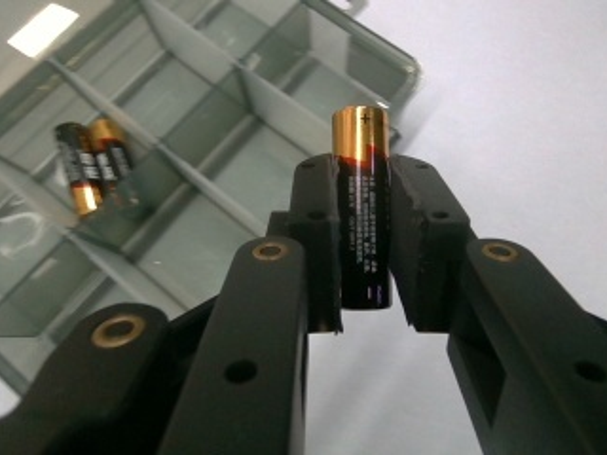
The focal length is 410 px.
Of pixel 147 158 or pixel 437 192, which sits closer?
pixel 437 192

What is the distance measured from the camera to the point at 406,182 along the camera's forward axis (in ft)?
0.31

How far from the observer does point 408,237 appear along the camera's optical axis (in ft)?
0.29

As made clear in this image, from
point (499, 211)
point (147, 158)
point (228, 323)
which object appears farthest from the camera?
point (499, 211)

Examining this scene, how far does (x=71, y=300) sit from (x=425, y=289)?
0.561 ft

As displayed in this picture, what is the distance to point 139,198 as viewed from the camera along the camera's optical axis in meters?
0.18

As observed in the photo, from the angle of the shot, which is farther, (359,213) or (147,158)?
(147,158)

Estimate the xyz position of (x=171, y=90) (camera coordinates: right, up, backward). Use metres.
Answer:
(-0.069, 0.072, -0.221)

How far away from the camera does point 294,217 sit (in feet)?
0.28

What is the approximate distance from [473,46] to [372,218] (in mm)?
170

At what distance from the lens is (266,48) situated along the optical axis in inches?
7.36

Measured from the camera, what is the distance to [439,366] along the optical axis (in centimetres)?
17.7

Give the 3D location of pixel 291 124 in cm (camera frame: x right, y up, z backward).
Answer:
(-0.5, 4.8, -19.1)

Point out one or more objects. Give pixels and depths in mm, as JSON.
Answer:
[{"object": "black-and-gold battery", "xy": [363, 203], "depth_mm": 103}]

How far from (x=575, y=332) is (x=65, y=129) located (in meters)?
0.22

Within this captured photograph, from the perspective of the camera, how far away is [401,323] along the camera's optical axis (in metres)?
0.18

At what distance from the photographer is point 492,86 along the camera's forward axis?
0.696 feet

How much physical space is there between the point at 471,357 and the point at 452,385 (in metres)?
0.11
